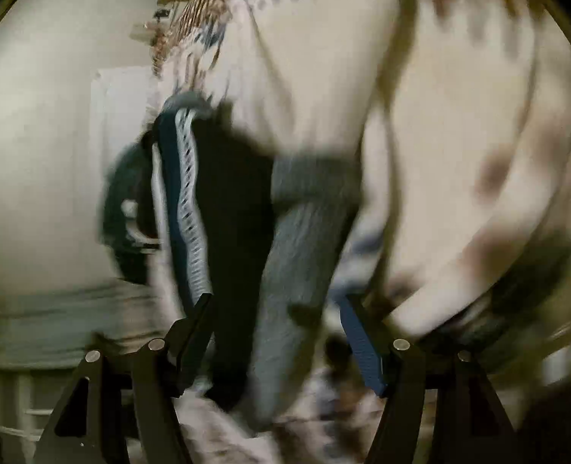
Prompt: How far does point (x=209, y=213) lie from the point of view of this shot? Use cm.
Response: 12.4cm.

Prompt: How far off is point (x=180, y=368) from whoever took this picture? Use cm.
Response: 6.3cm.

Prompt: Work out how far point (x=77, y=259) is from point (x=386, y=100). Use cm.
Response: 208.9cm.

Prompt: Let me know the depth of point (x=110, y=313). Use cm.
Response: 143.8cm.

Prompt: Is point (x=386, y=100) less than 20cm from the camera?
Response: Yes.

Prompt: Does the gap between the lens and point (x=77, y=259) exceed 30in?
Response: Yes.

